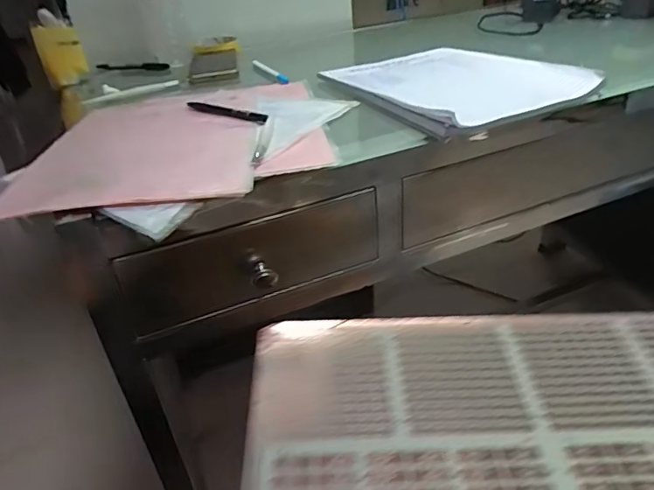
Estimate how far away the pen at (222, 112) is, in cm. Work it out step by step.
Edges: (187, 104), (267, 120)
Actual size across the view ≈ 9.3 cm
Size in the image = √((267 - 187)² + (120 - 104)²) = 82 px
Focal length ≈ 510 px
Depth = focal length × actual size / size in the image = 510 × 9.3 / 82 = 57.8 cm
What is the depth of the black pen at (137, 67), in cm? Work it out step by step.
Edges: (96, 66), (169, 66)
Actual size across the view ≈ 12.0 cm
Size in the image = 169 - 96 = 73 px
Depth = focal length × actual size / size in the image = 510 × 12.0 / 73 = 83.8 cm
